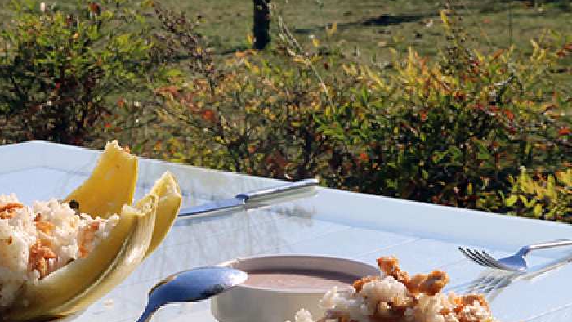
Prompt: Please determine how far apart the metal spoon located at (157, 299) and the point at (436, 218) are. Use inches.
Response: about 17.4 inches

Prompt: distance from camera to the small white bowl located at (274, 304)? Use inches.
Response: about 41.2 inches

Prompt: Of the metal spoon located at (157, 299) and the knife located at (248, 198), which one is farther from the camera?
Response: the knife

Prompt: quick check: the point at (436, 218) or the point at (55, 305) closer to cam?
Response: the point at (55, 305)

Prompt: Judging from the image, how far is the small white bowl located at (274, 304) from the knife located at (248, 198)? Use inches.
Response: about 21.0 inches

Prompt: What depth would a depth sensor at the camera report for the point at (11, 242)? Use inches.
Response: about 43.8 inches

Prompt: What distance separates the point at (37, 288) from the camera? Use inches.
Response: about 43.9 inches

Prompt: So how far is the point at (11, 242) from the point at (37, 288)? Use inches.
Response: about 1.3 inches

